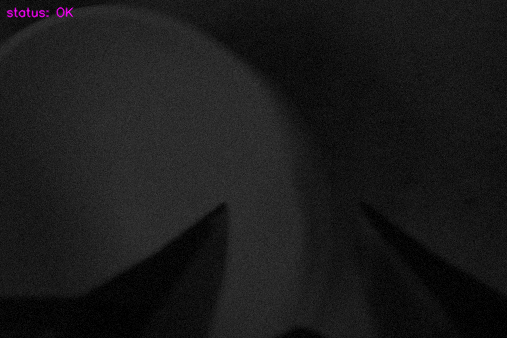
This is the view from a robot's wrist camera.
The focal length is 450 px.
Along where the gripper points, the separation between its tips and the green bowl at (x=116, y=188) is 0.062 m.
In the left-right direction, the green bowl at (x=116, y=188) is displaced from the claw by 0.078 m left.
